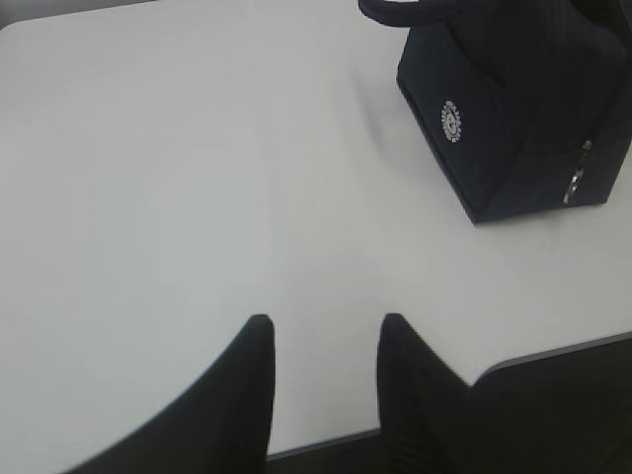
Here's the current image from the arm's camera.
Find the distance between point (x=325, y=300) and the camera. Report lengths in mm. I'd estimate 382 millimeters.
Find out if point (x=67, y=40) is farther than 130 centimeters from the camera no
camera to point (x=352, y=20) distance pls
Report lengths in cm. It's 61.5 centimeters away.
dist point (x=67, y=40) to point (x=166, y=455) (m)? Straight line: 0.643 meters.
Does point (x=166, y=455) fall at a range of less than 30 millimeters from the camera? no
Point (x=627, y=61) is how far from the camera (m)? I'd say 0.305 meters.
